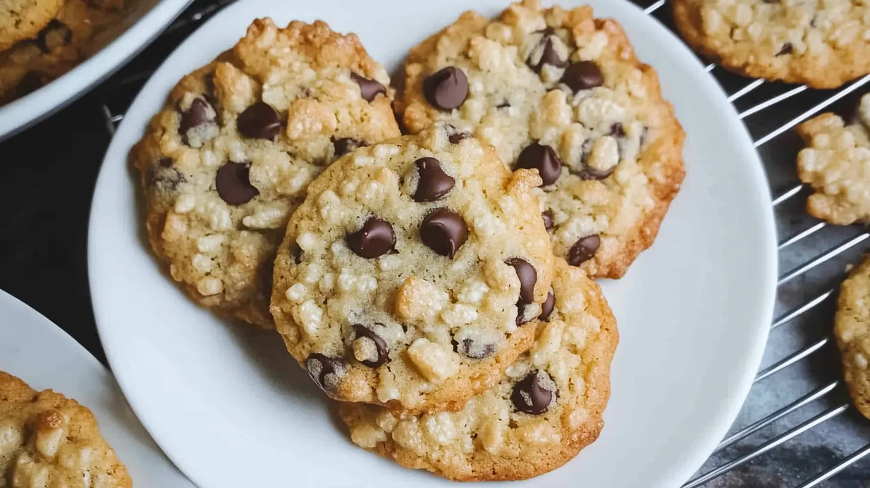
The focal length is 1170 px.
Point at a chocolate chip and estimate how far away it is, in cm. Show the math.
Pixel: (444, 232)
Endpoints: (427, 215), (459, 247)
Apparent size = √((459 - 427)² + (247 - 215)²) = 45 px
Actual size ≈ 1.0 cm
Distance from the camera = focal length · actual size / apparent size = 1170 · 1.0 / 45 = 26.0 cm
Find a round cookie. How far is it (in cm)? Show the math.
Pixel: (252, 154)
Endpoints: (174, 277), (331, 31)
Apparent size = √((331 - 174)² + (277 - 31)²) = 292 px
Actual size ≈ 7.4 cm
Distance from the camera = focal length · actual size / apparent size = 1170 · 7.4 / 292 = 29.7 cm
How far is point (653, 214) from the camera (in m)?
0.308
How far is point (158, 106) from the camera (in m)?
0.308
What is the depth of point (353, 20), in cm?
32.1
